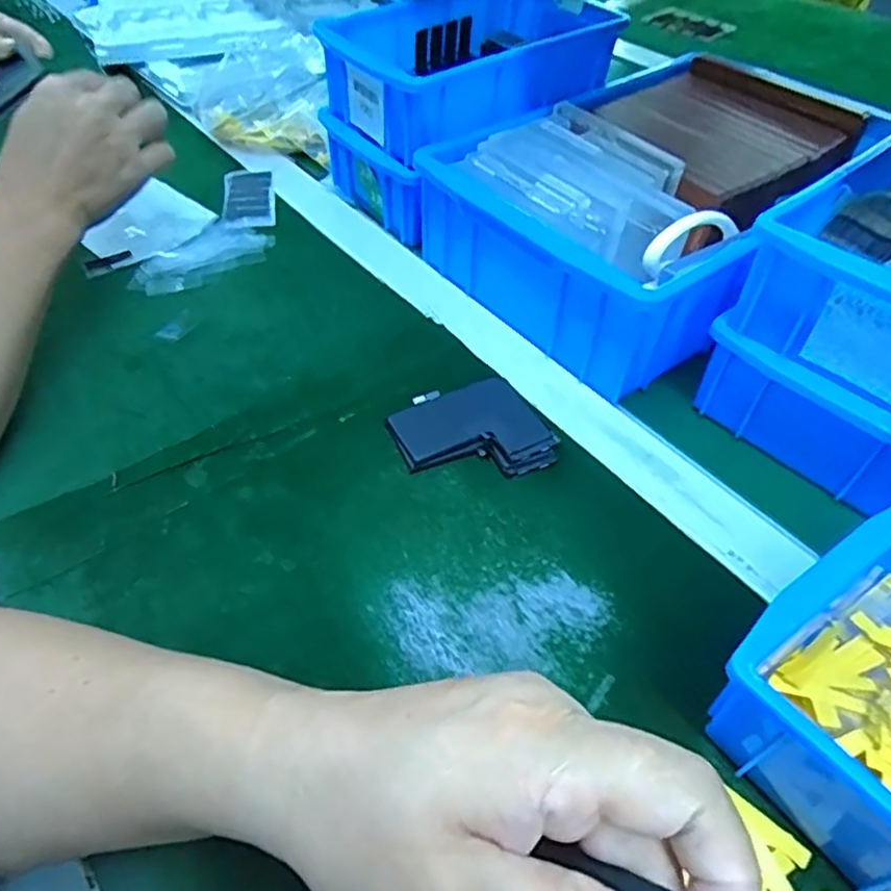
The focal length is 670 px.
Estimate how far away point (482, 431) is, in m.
0.37
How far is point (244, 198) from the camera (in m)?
0.56
